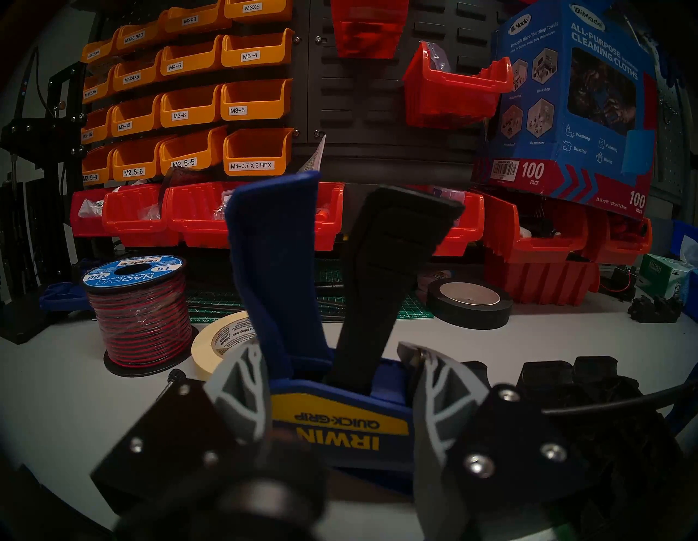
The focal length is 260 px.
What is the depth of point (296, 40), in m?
0.37
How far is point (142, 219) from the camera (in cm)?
31.5
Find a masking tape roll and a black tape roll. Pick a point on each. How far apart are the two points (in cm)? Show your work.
Masking tape roll: pixel (221, 335), depth: about 24.6 cm
Black tape roll: pixel (469, 303), depth: about 32.3 cm
Gap in the image plane: about 27.3 cm
Depth gap = 32.3 - 24.6 = 7.7 cm
Total distance = sqrt(gap in the image plane^2 + depth gap^2) = sqrt(27.3^2 + 7.7^2) = 28.4 cm
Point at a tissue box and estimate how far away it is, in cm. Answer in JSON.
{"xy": [570, 136], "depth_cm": 22.4}
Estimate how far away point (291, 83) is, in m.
0.39
